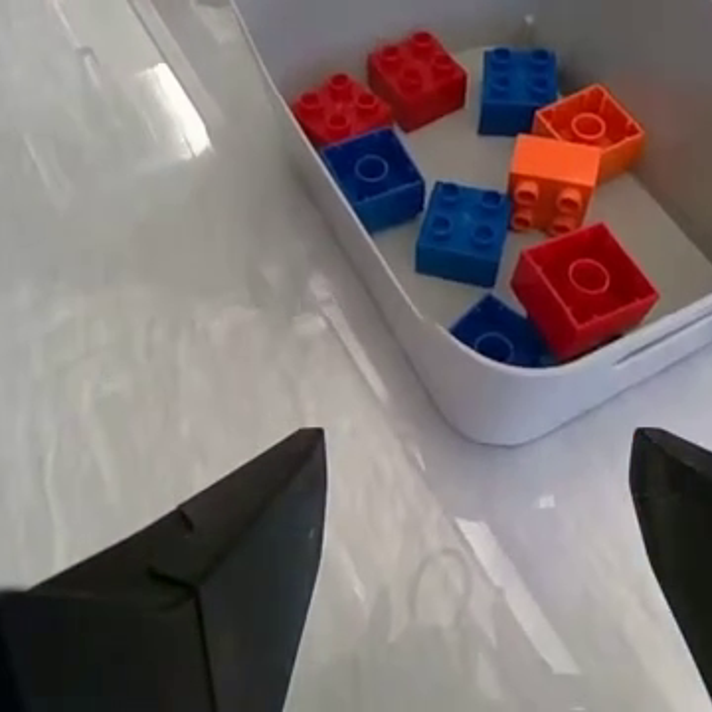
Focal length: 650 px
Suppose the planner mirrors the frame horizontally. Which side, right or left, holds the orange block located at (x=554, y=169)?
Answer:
left
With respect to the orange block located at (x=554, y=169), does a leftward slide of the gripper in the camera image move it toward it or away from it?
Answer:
away from it
